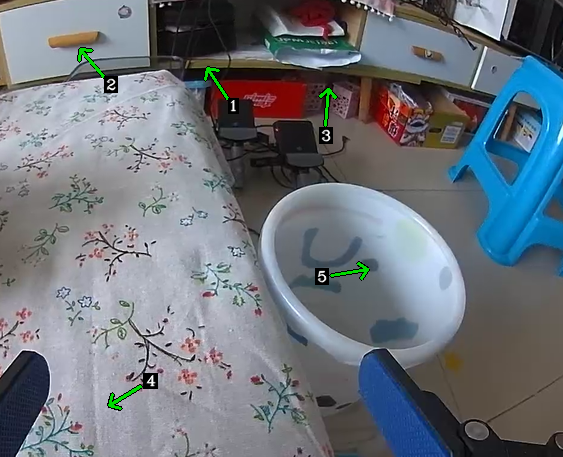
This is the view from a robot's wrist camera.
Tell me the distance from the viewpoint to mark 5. 0.413 m
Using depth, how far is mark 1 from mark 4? 0.919 m
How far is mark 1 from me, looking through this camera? 0.914 m
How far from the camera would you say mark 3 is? 1.132 m
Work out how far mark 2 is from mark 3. 0.746 m
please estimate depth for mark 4 0.167 m
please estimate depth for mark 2 0.698 m
